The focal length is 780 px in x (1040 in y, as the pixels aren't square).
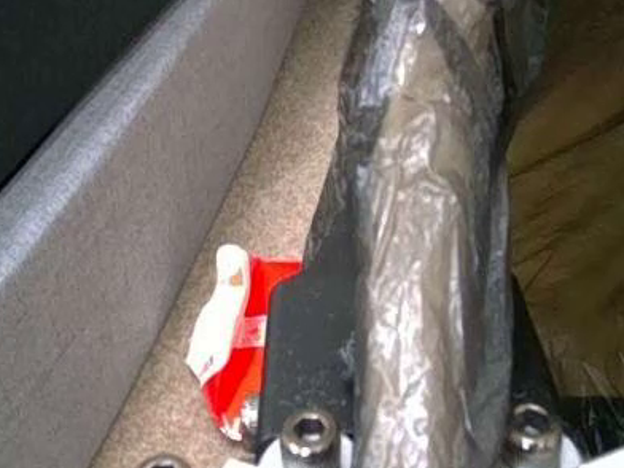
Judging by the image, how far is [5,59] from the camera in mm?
496

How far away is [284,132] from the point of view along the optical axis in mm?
873

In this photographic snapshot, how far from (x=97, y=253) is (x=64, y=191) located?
57 millimetres

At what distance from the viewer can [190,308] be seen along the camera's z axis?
2.340 feet

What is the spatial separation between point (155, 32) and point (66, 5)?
0.377 feet

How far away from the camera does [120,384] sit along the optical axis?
2.099 ft

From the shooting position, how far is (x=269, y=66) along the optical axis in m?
0.90

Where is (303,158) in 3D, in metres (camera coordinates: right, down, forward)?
(-0.009, -0.062, 0.840)

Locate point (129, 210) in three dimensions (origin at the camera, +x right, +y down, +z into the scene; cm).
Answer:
(-14.3, -1.4, 61.3)

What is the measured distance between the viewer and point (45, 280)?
0.53m

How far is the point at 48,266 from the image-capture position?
525 millimetres

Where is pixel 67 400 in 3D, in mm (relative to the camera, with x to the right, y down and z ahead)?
(-178, 91, 574)

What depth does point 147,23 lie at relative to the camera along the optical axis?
24.97 inches

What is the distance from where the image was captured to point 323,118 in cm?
88.8
